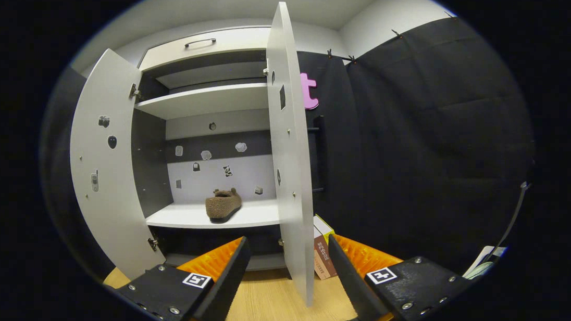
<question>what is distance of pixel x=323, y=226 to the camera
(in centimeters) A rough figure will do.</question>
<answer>Estimated at 52 centimeters.</answer>
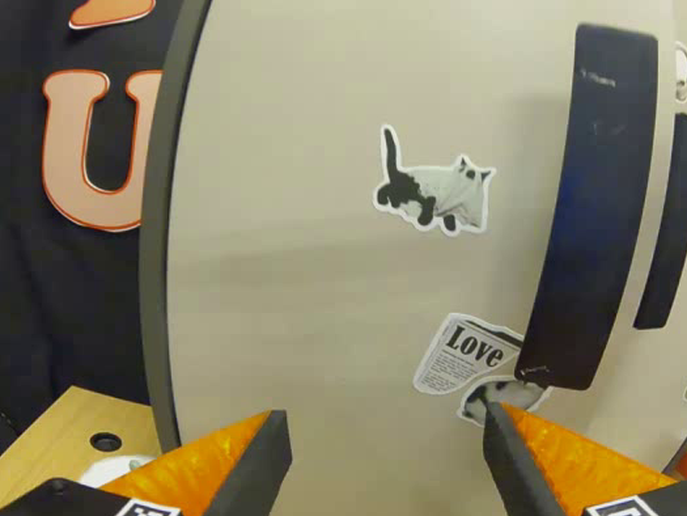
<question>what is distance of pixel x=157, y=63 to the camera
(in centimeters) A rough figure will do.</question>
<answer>Estimated at 58 centimeters.</answer>
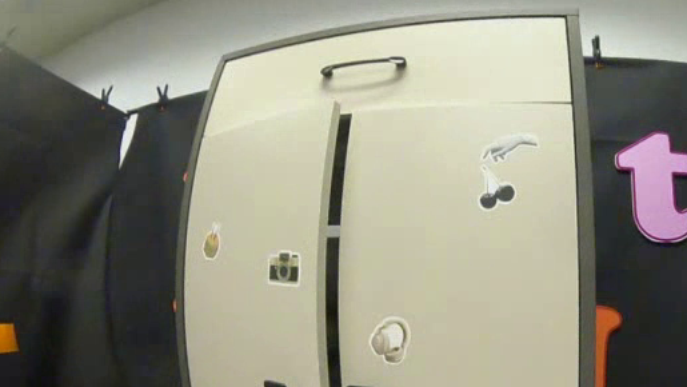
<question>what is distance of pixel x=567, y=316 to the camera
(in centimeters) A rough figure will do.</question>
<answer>Estimated at 37 centimeters.</answer>
